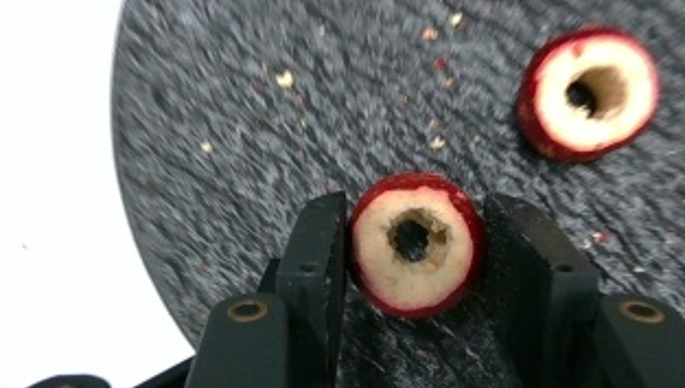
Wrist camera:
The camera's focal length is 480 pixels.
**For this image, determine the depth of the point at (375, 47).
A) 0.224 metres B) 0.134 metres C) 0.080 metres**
B)

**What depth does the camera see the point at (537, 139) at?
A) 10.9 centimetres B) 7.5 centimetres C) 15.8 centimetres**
A)

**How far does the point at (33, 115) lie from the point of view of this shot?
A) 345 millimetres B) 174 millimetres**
B)

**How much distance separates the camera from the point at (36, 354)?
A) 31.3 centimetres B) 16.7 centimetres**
B)

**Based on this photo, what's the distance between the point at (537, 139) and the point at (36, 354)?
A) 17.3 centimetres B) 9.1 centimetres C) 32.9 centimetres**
A)

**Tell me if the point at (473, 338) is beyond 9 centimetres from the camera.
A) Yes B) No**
A)

